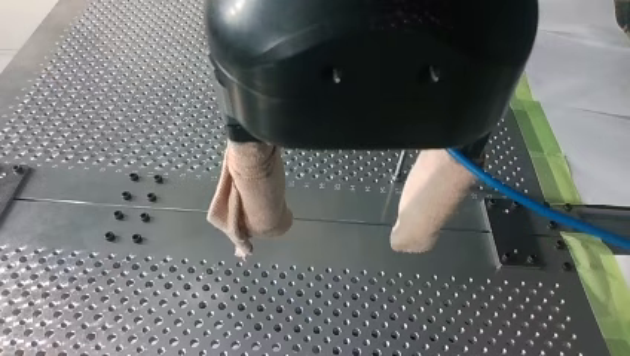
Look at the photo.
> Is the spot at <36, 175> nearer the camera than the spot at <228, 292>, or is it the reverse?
The spot at <228, 292>
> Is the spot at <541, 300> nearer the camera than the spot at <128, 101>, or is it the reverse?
The spot at <541, 300>
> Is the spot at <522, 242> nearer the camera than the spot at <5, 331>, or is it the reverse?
The spot at <5, 331>
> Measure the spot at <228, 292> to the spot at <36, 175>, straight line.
29.6 centimetres
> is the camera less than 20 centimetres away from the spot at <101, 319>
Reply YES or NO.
NO
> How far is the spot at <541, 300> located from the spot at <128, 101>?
60.4 centimetres
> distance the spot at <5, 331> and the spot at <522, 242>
56.4 centimetres
